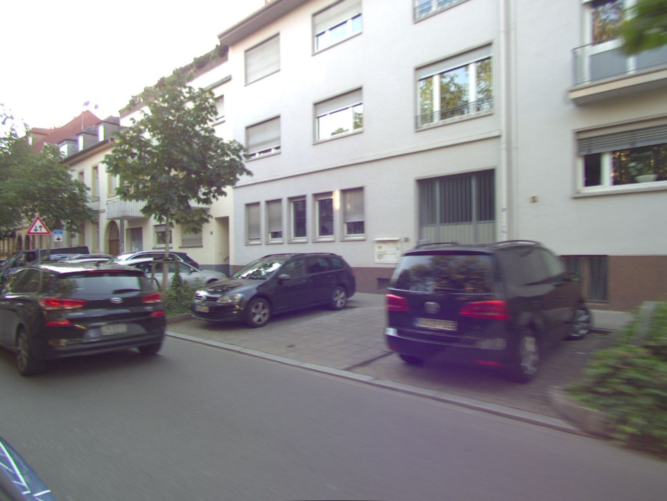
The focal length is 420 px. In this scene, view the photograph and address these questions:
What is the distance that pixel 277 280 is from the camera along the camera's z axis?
30.2 ft

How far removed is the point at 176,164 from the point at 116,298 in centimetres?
551

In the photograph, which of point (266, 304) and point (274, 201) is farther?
point (274, 201)

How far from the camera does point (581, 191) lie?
375 inches

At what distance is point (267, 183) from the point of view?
16836mm

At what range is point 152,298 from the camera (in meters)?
5.80

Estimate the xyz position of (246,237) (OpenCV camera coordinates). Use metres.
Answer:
(-3.75, -0.54, 17.94)

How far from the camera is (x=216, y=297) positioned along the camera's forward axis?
8.53 m

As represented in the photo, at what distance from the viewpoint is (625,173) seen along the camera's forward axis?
43.2 feet

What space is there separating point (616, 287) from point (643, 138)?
312 cm

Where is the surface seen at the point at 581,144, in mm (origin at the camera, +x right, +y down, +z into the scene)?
(5682, -2359, 9479)

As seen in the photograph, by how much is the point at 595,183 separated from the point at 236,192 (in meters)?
13.5

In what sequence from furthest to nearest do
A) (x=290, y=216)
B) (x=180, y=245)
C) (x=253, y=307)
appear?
1. (x=180, y=245)
2. (x=290, y=216)
3. (x=253, y=307)

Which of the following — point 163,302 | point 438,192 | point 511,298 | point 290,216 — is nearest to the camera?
point 511,298

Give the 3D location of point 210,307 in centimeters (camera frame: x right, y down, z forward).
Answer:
(-245, 109, 831)

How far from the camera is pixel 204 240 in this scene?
20.0 metres

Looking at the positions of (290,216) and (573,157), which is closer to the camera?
(573,157)

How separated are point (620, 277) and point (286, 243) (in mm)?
10868

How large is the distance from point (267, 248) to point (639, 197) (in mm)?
12287

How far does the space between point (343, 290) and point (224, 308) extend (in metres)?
3.42

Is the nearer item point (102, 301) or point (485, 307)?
point (485, 307)

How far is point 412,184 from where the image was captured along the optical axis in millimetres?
12360

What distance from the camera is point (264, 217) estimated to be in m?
17.0
